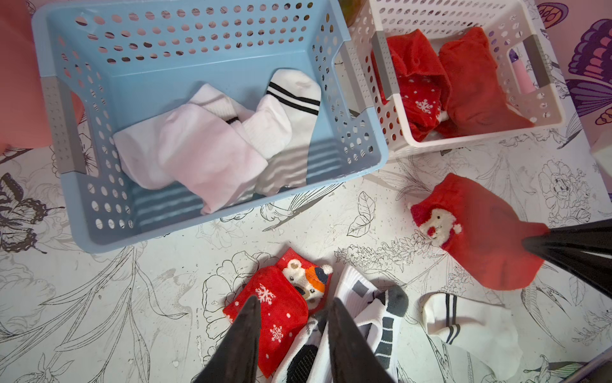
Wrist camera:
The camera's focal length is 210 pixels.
### dist the spot at [422, 58] to the spot at [431, 369] in centimeters?
40.1cm

### Going by depth from the camera, is the spot at [439, 289] the nearer one relative to the spot at [129, 136]? (Y/N)
N

### What's the distance to the spot at [431, 369] from the camera position in centimeters?
29.7cm

### How far is the spot at [77, 288] from me, looking through this camera in centimeters?
22.5cm

